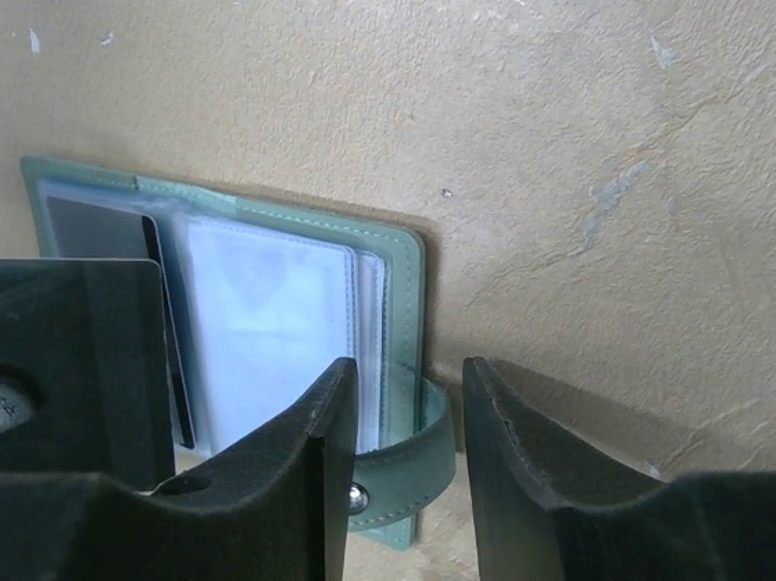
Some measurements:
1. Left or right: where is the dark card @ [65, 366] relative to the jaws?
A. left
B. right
A
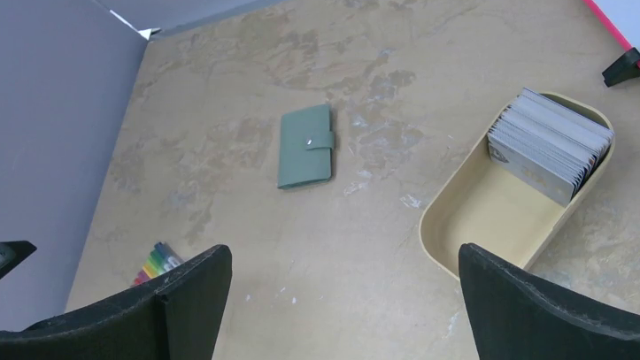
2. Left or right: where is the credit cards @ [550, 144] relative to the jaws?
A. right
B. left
A
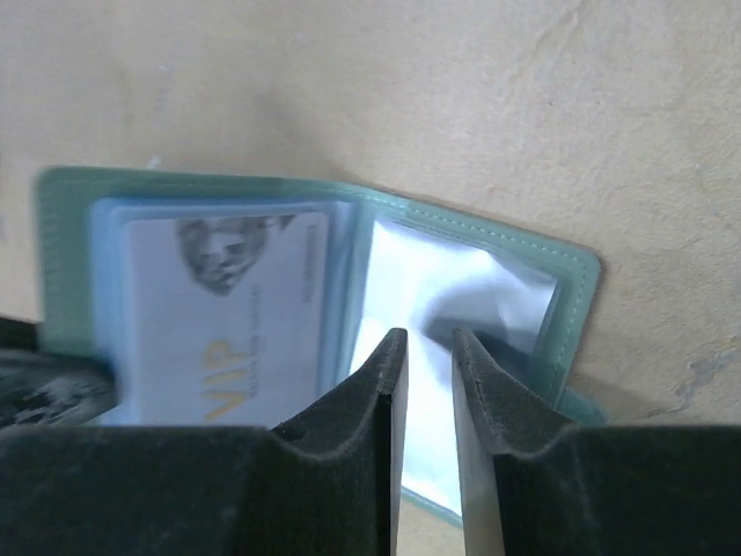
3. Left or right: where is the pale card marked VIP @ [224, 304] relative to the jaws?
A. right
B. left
B
